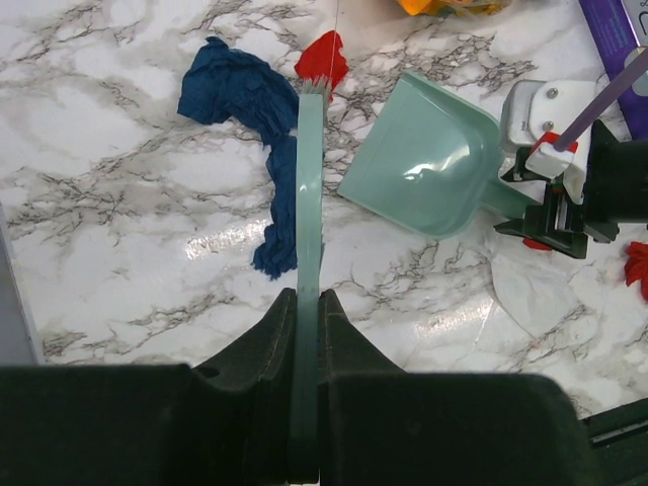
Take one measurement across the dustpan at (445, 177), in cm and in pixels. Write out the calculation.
Actual span ≈ 13.7 cm
Endpoints: (416, 231), (483, 111)
Apparent span = √((483 - 416)² + (231 - 111)²) = 137 px
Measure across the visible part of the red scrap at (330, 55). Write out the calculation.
Actual span ≈ 4.9 cm
Endpoints: (311, 79), (341, 42)
Apparent span = √((341 - 311)² + (79 - 42)²) = 48 px
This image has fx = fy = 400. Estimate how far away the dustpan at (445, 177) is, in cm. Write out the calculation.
Distance from the camera = focal length × actual span / apparent span = 400 × 13.7 / 137 = 40.0 cm
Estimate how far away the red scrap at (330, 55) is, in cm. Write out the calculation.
Distance from the camera = focal length × actual span / apparent span = 400 × 4.9 / 48 = 40.8 cm
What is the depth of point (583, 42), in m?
0.424
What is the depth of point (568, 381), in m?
0.420
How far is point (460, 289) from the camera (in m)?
0.408
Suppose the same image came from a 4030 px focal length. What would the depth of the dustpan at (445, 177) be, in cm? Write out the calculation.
Distance from the camera = focal length × actual span / apparent span = 4030 × 13.7 / 137 = 403.0 cm
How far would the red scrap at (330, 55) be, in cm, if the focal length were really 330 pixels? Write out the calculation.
Distance from the camera = focal length × actual span / apparent span = 330 × 4.9 / 48 = 33.7 cm
